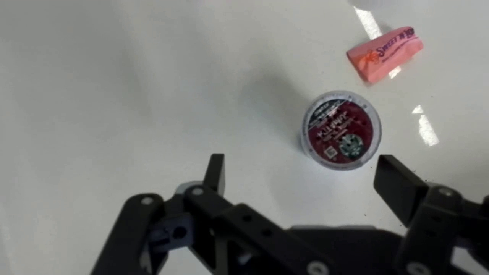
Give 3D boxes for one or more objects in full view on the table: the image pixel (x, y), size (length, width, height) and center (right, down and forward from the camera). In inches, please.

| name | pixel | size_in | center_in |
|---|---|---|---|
| pink sweetener packet | [373, 60] | [2.0, 1.3, 0.6] | [4.4, -2.7, 8.6] |

